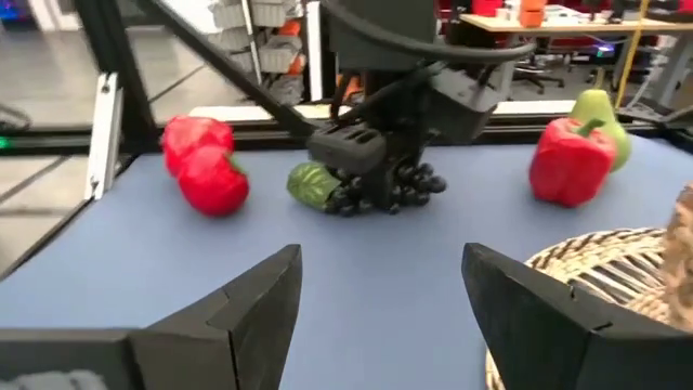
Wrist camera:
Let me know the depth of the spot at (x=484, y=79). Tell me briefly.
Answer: Roughly 0.281 metres.
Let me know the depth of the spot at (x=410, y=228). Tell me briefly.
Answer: Roughly 0.329 metres.
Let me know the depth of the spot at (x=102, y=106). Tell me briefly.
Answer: Roughly 0.409 metres.
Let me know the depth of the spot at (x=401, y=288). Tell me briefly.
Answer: Roughly 0.267 metres.
